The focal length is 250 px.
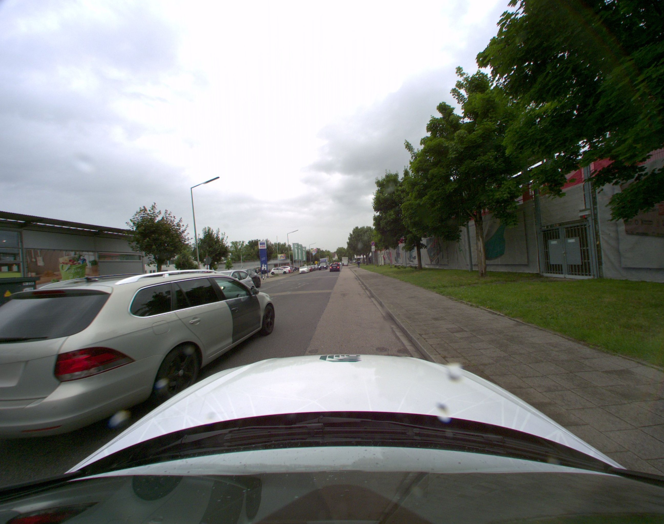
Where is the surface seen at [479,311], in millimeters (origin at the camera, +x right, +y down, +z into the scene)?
(3351, 1186, 5812)

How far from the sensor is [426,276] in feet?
49.0

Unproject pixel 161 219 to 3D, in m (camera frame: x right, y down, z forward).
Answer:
(-12.79, -3.00, 18.15)

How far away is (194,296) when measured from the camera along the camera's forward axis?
3.40m

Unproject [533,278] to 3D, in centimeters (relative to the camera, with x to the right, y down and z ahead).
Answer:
(828, 73, 1043)

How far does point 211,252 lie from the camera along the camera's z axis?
89.2 ft

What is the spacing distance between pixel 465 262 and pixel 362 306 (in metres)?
12.8

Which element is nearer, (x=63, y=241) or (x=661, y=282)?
(x=661, y=282)

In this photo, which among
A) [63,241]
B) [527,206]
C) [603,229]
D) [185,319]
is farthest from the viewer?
[63,241]

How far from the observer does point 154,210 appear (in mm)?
17292

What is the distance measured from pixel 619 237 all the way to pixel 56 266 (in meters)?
26.0

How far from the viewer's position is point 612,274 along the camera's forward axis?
8.04 meters

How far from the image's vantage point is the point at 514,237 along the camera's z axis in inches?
491

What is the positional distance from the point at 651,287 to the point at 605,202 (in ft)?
11.5

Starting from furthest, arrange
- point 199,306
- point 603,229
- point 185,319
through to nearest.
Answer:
1. point 603,229
2. point 199,306
3. point 185,319

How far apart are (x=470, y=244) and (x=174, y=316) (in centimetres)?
1635

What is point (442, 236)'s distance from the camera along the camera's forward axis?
1249 centimetres

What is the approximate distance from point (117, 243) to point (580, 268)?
26953mm

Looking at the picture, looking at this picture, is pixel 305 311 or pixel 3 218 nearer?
pixel 305 311

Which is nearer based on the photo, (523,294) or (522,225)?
(523,294)

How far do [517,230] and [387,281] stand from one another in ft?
23.1

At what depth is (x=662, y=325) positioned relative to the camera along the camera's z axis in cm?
357

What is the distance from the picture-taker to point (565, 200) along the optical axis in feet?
31.0
